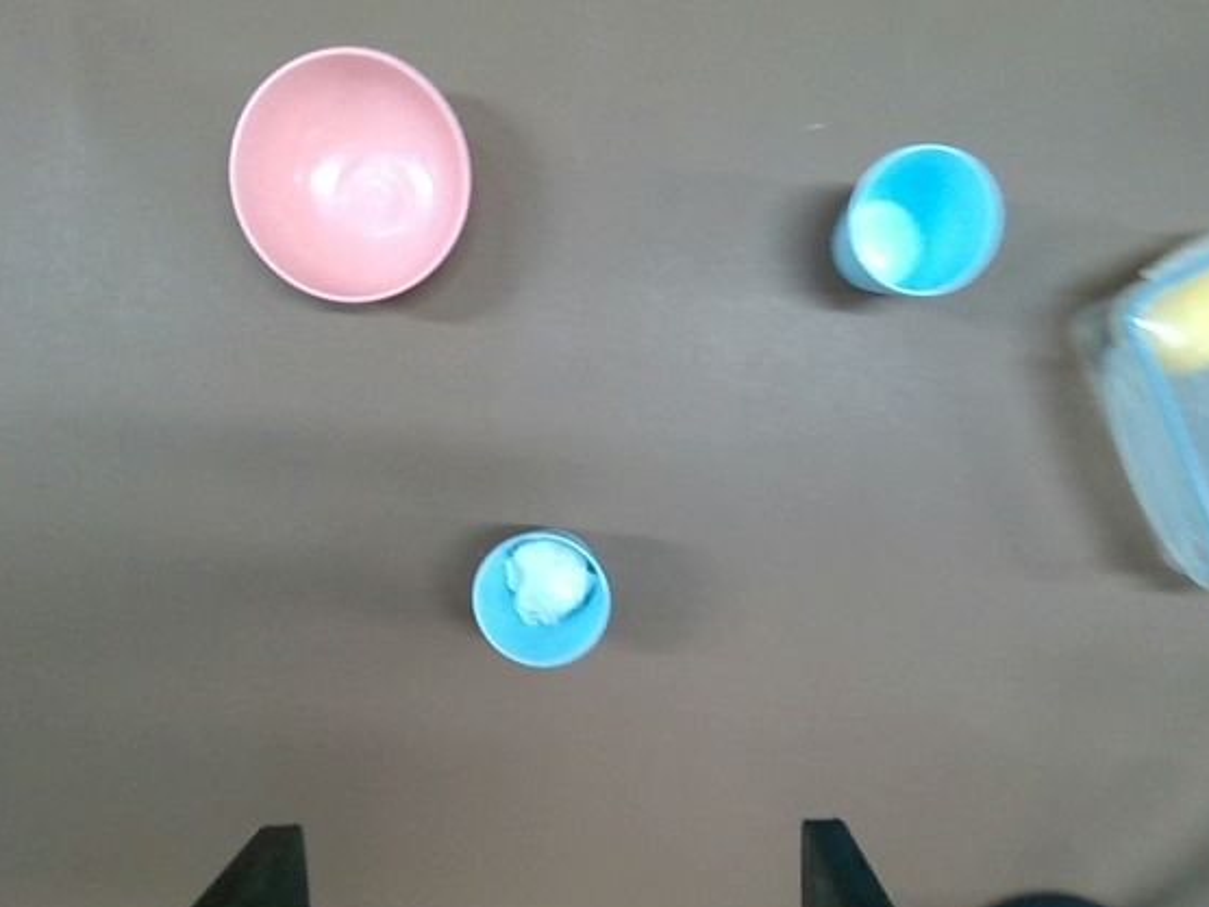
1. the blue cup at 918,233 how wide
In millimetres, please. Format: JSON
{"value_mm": 82}
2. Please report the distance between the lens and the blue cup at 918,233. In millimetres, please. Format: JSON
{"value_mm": 507}
